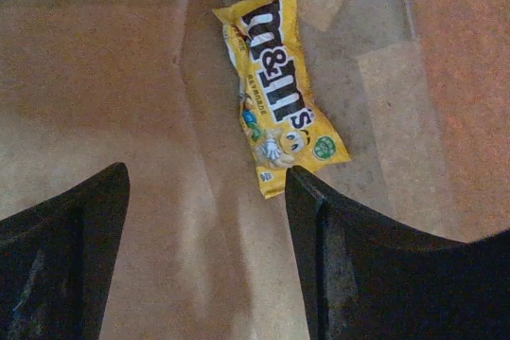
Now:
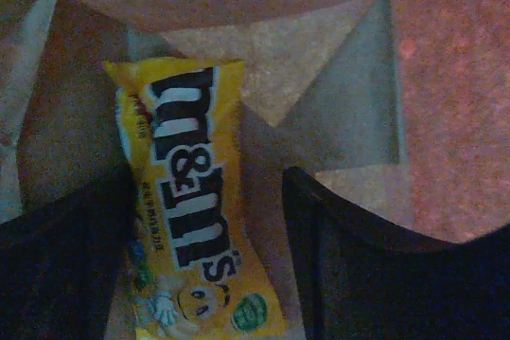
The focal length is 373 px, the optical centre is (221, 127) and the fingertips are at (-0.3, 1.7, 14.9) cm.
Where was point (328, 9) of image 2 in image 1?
out of view
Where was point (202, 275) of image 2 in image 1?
[291, 124]
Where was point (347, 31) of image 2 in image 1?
out of view
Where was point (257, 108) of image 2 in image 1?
[311, 20]
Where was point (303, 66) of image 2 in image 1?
out of view
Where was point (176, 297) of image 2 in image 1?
[278, 140]
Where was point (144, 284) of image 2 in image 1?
[257, 137]
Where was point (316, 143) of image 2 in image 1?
[354, 36]
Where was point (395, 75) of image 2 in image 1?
out of view
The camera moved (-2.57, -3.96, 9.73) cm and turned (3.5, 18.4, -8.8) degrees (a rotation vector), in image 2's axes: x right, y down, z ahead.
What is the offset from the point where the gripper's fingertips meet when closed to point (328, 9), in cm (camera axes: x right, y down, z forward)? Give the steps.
Match in image 1: out of view, so can't triangulate
Estimated depth ≈ 14.0 cm
Right of the camera = (x - centre x) · depth / focal length = (328 - 221) · 14.0 / 373 = 4.0 cm
Down from the camera = (y - centre y) · depth / focal length = (9 - 127) · 14.0 / 373 = -4.4 cm
From the fingertips = (right, down, depth) - fingertips = (4.0, -4.4, 14.0) - (-0.3, 1.7, 14.9) = (4.3, -6.1, -0.9) cm
Between the fingers? no
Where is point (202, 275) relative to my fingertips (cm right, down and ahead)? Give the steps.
Match in image 1: (291, 124)
Lens distortion: small
Corrected for the turn = (291, 124) rotated by (-3.5, -18.4, 8.8) degrees = (168, 148)
Disparity in y = 148 - 275 = -127 px
Pixels from centre = 148 - 127 = 21 px
Depth = (focal length · move down - pixels from centre · move ahead) / disparity = (373 · (-3.96) - 21 · 9.73) / (-127) = (-1477.08 - 204.33) / (-127) = -1681.41 / (-127) = 13.2 cm
Right of the camera = (x - centre x) · depth / focal length = (202 - 221) · 13.2 / 373 = -0.7 cm
Down from the camera = (y - centre y) · depth / focal length = (275 - 127) · 13.2 / 373 = 5.2 cm
From the fingertips = (right, down, depth) - fingertips = (-0.7, 5.2, 13.2) - (-0.3, 1.7, 14.9) = (-0.4, 3.5, -1.7) cm
Between the fingers? maybe
